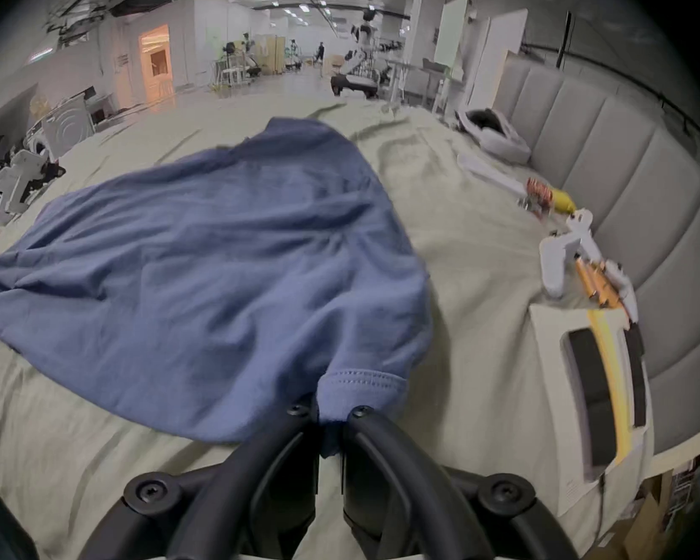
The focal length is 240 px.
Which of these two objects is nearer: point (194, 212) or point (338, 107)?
point (194, 212)

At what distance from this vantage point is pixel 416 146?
40.6 centimetres

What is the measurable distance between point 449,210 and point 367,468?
28.4 centimetres

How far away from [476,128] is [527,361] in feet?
2.02

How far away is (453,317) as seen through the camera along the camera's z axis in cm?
17.9

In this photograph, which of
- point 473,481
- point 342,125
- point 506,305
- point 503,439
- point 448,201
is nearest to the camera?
point 473,481

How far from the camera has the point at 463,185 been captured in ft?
1.10

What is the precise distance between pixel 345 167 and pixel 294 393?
0.848ft

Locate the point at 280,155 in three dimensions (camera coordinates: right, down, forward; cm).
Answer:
(-8.6, -16.1, 27.4)

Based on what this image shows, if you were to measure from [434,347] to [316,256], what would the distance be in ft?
0.36

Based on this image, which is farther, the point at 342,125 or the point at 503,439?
the point at 342,125

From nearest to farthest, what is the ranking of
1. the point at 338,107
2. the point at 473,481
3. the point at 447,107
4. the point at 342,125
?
the point at 473,481, the point at 342,125, the point at 338,107, the point at 447,107

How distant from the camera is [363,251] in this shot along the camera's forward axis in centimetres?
19.0

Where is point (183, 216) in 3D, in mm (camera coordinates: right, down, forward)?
(-162, -66, 194)

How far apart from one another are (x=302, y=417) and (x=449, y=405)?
0.11 metres

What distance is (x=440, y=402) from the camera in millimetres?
137

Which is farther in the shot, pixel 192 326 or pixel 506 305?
pixel 506 305

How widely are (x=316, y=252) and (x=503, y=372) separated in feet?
0.58

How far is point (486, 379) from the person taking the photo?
15.1 cm

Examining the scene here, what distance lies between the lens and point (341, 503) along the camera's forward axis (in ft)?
0.30

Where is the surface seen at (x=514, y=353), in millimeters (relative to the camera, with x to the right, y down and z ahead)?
(141, 59, 168)

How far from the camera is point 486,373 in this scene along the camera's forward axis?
6.04 inches

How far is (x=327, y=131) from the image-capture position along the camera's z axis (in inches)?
11.58
